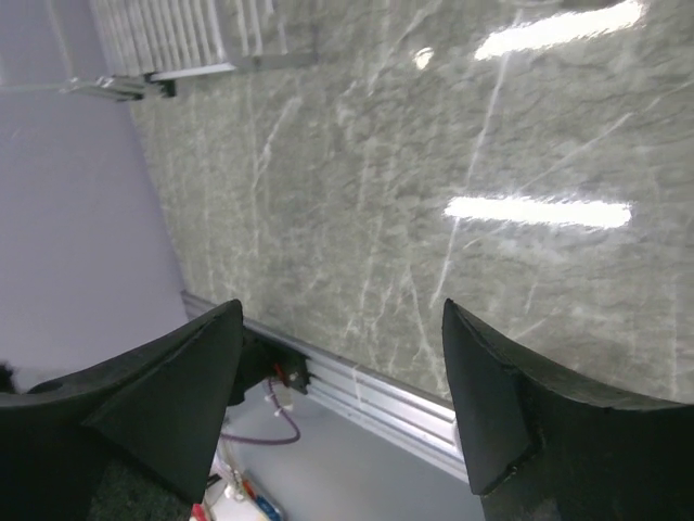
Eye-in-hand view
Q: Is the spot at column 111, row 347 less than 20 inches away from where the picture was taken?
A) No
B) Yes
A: A) No
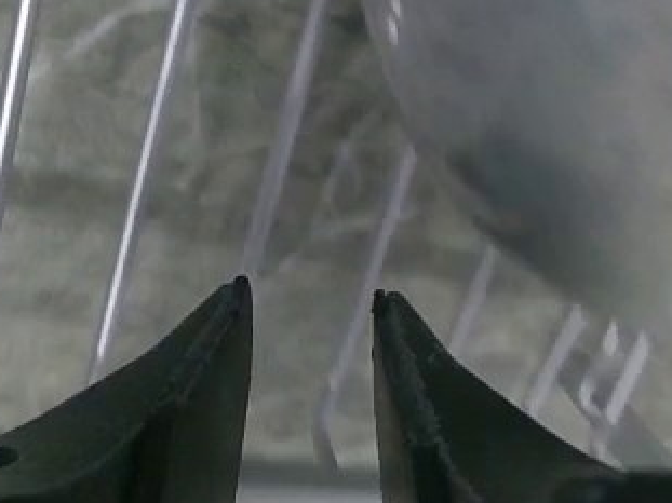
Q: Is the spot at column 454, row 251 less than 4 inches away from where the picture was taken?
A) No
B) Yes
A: A) No
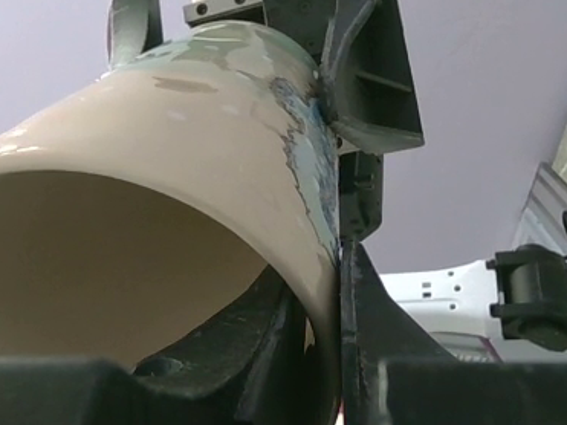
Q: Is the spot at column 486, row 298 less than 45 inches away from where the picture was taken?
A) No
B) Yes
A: B) Yes
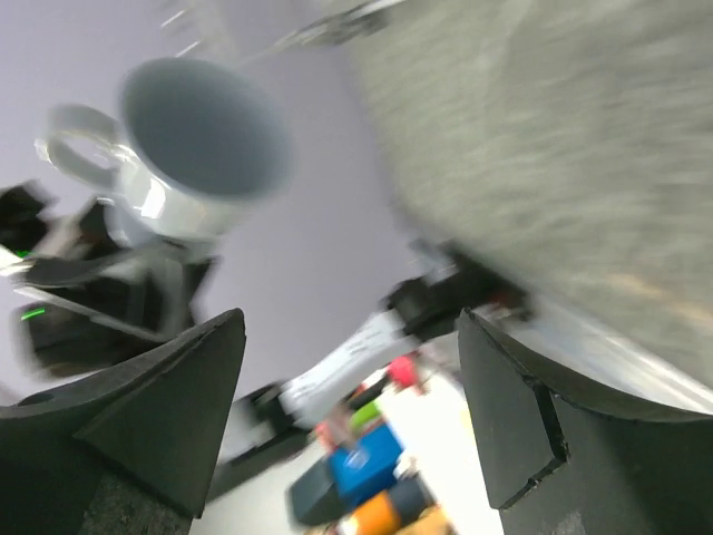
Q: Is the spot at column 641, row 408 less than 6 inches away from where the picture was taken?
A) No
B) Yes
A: B) Yes
